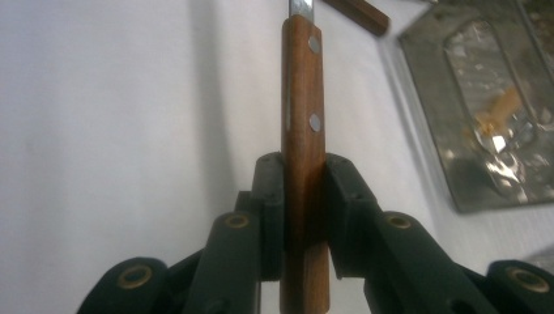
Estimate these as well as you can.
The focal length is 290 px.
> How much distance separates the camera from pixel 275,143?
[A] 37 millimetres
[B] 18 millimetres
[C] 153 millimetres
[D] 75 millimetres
C
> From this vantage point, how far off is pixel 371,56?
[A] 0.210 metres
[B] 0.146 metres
A
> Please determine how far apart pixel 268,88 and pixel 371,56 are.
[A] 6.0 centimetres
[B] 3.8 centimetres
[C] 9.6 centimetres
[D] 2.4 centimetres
C
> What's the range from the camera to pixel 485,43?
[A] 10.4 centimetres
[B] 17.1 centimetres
B
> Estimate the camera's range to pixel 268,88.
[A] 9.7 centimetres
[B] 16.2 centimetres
B
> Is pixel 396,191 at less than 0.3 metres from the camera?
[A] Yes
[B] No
A
